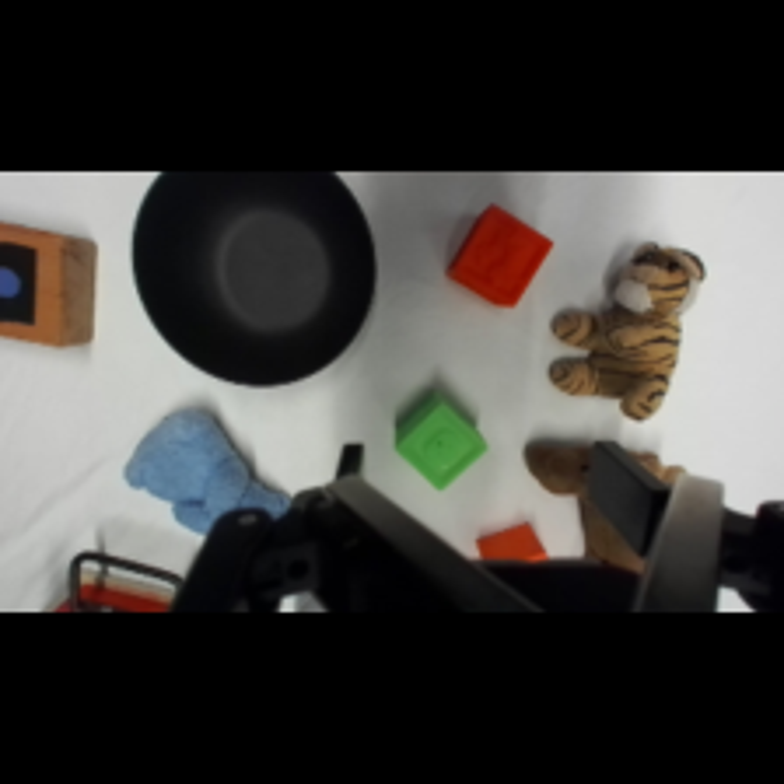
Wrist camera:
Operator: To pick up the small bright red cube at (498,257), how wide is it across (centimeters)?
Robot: I'd put it at 5.6 cm.
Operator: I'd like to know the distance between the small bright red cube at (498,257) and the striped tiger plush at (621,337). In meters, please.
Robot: 0.111 m or so.
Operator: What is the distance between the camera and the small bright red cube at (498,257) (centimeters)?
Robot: Approximately 31.7 cm.
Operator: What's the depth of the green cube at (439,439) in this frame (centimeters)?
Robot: I'd say 34.9 cm.
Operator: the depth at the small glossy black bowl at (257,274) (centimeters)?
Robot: Roughly 36.1 cm.
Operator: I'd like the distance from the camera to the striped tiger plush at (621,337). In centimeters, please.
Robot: Close to 32.0 cm.
